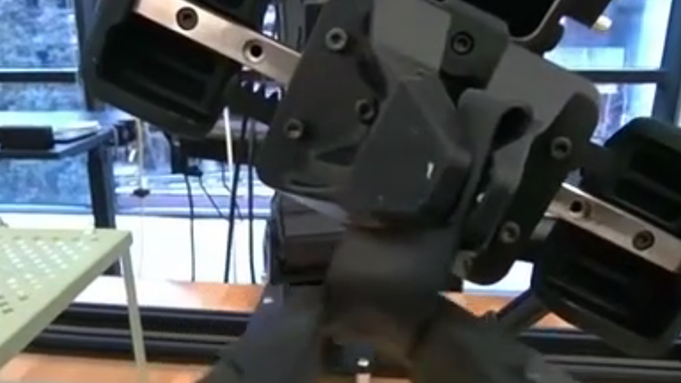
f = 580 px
depth from camera for the point at column 625, row 41
Answer in m. No need to be exact. Answer in a sentence.
The depth of the point at column 625, row 41 is 3.3 metres.
How far away from the viewer does the point at column 352, row 190 sit in m? No need to be exact. Answer in a sentence.
Measured from the camera, the point at column 352, row 190 is 0.1 metres away.
Camera-to-point at column 114, row 367 range in m? No need to be exact. Answer in a sentence.
The estimated depth of the point at column 114, row 367 from the camera is 0.5 metres.
